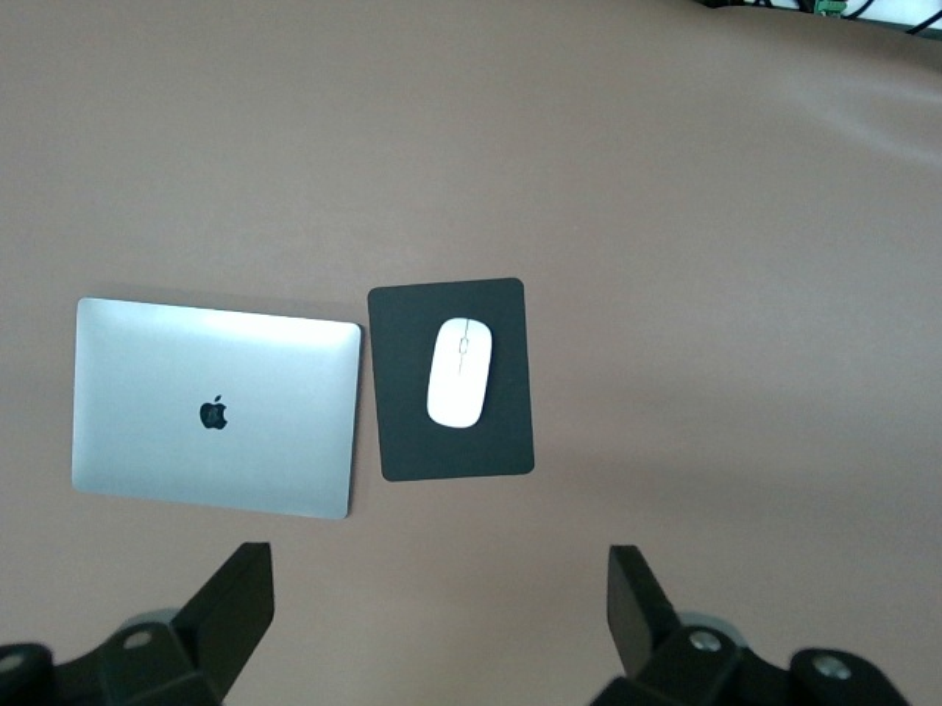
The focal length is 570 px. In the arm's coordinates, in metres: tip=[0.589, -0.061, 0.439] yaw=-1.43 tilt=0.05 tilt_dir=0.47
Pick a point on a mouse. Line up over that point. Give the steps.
Mouse: pixel (459, 372)
Where the gripper would land: (473, 401)
Offset right in the image ~ -0.013 m
Offset up in the image ~ 0.030 m
Image right, in the arm's axes = (cos(yaw), sin(yaw)) = (cos(-1.43), sin(-1.43)) = (0.140, -0.990)
Image up, in the arm's axes = (-sin(yaw), cos(yaw)) = (0.990, 0.140)
Move = offset right * image right + offset up * image up = -0.013 * (0.140, -0.990) + 0.030 * (0.990, 0.140) = (0.028, 0.017) m
Goal = tip + move = (0.589, -0.061) + (0.028, 0.017) = (0.617, -0.044) m
Distance to move = sqrt(0.028**2 + 0.017**2) = 0.033 m
Lined up to begin with (within 0.02 m)? 0.033 >= 0.02, so no
